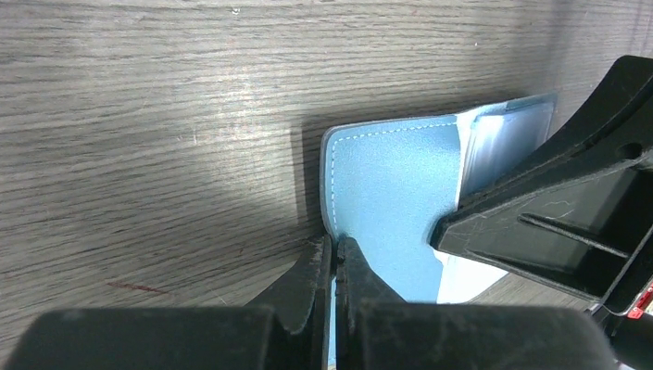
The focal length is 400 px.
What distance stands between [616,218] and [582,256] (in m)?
0.02

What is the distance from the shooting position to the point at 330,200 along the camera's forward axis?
0.14 m

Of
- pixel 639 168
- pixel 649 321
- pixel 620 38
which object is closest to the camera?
pixel 639 168

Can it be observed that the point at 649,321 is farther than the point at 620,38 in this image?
Yes

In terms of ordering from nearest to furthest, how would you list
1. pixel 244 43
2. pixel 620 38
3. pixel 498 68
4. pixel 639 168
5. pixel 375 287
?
pixel 375 287
pixel 244 43
pixel 639 168
pixel 498 68
pixel 620 38

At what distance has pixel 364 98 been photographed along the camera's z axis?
145mm

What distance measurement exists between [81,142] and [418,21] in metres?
0.12

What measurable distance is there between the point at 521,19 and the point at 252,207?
0.16 metres

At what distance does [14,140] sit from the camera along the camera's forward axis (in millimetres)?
89

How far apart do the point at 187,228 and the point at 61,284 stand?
33 mm

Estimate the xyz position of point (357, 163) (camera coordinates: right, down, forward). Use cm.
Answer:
(1.1, -0.7, 13.9)

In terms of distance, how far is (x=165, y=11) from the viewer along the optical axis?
0.10m

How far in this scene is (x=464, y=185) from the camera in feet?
0.57

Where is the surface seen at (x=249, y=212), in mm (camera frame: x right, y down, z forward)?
(-25, 9, 129)

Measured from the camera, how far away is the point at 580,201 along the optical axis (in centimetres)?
16.1

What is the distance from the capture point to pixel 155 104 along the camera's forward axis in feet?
0.34

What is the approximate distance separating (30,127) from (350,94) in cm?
9.2

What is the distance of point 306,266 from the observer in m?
0.11

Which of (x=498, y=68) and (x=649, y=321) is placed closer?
(x=498, y=68)

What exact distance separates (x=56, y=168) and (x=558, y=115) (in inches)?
10.04

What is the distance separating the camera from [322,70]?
0.432ft

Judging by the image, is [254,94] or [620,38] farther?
[620,38]

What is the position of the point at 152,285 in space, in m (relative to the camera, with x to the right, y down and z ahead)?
(-0.050, 0.029, 0.116)
